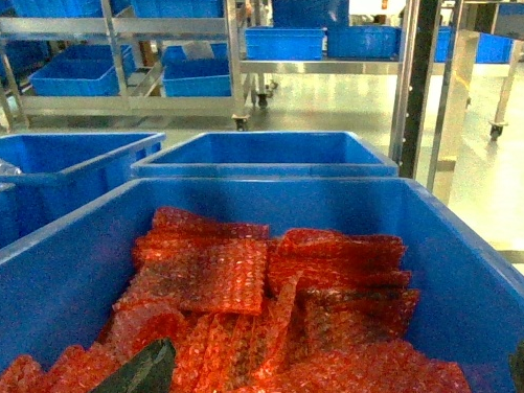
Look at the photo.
Is the tall blue crate at x=42, y=296 on the left or right of the gripper as seen in the photo? -> Left.
Give the along-axis distance from the fingertip plane to the tall blue crate at x=42, y=296. -> 17.8 centimetres.
